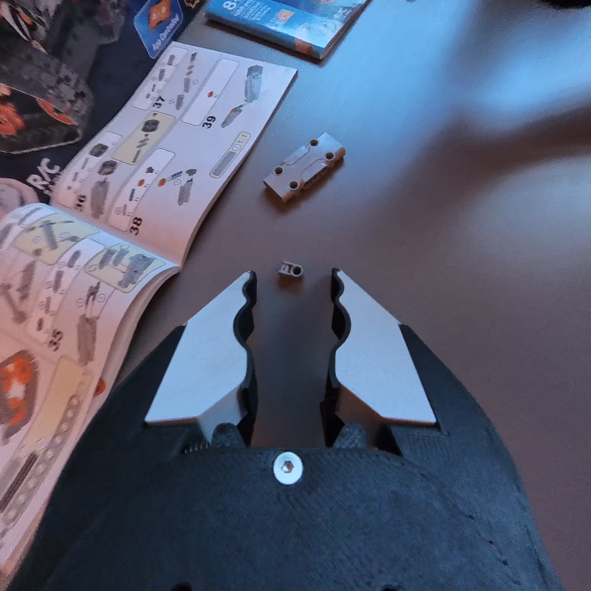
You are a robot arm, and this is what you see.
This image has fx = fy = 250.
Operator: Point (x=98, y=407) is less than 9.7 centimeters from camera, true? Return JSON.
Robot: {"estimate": false}
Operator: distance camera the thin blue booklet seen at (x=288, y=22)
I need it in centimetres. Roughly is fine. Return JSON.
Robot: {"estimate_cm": 21}
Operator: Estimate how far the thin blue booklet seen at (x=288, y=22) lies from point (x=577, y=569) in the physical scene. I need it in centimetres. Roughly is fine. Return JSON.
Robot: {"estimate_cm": 38}
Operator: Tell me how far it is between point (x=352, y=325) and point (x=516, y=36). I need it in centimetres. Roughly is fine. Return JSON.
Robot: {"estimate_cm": 27}
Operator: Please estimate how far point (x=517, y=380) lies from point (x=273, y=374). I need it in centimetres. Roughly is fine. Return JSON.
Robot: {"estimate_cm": 13}
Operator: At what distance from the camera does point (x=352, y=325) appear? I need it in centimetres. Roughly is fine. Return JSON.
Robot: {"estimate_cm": 9}
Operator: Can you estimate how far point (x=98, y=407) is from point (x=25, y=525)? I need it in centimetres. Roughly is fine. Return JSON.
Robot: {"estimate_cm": 7}
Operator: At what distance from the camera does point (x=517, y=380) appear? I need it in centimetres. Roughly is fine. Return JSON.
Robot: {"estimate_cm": 13}
